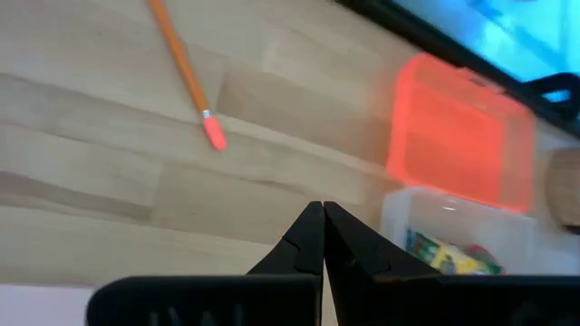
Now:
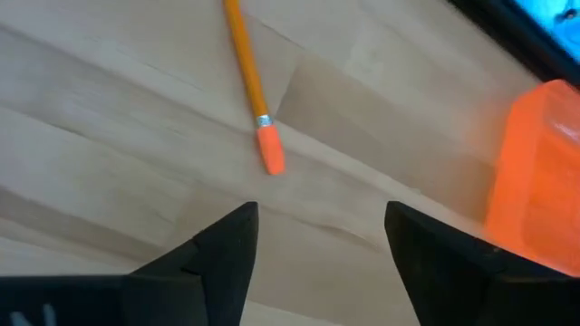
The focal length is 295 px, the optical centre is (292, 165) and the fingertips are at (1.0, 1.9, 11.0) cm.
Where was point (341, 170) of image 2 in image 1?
[268, 141]
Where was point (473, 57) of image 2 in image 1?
[366, 44]
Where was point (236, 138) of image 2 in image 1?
[190, 129]
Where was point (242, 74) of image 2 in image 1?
[185, 83]
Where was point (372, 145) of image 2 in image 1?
[290, 119]
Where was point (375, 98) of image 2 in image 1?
[288, 85]
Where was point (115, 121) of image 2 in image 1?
[102, 129]
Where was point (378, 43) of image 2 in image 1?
[286, 45]
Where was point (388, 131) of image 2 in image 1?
[301, 108]
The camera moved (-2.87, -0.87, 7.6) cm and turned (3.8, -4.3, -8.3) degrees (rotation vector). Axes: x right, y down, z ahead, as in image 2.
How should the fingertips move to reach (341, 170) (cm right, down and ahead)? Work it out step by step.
Same point in image 1: (268, 141)
Lens distortion: small
With the camera's turn undone = (268, 141) rotated by (-3.8, 4.3, 8.3) degrees = (292, 159)
Disparity in x = 292 - 341 = -49 px
Pixels from centre = 292 - 292 = 0 px
Depth = (focal length * move right - pixels from centre * move ahead) / disparity = (295 * (-2.87) - 0 * 7.6) / (-49) = (-846.65 - 0) / (-49) = -846.65 / (-49) = 17.3 cm
Right of the camera = (x - centre x) * depth / focal length = (341 - 292) * 17.3 / 295 = 2.9 cm
Down from the camera = (y - centre y) * depth / focal length = (170 - 165) * 17.3 / 295 = 0.3 cm
From the fingertips = (right, down, depth) - fingertips = (2.9, 0.3, 17.3) - (1.0, 1.9, 11.0) = (1.9, -1.6, 6.3) cm
Would the fingertips close on that exact spot? no
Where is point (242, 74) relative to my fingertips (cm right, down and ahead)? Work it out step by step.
Same point in image 1: (185, 83)
Lens distortion: small
With the camera's turn undone = (185, 83) rotated by (-3.8, 4.3, 8.3) degrees = (222, 93)
Disparity in x = 222 - 242 = -20 px
Pixels from centre = 222 - 292 = -70 px
Depth = (focal length * move right - pixels from centre * move ahead) / disparity = (295 * (-2.87) - (-70) * 7.6) / (-20) = (-846.65 - (-532)) / (-20) = -314.65 / (-20) = 15.7 cm
Right of the camera = (x - centre x) * depth / focal length = (242 - 292) * 15.7 / 295 = -2.7 cm
Down from the camera = (y - centre y) * depth / focal length = (74 - 165) * 15.7 / 295 = -4.8 cm
From the fingertips = (right, down, depth) - fingertips = (-2.7, -4.8, 15.7) - (1.0, 1.9, 11.0) = (-3.7, -6.7, 4.7) cm
Would the fingertips close on that exact spot? no
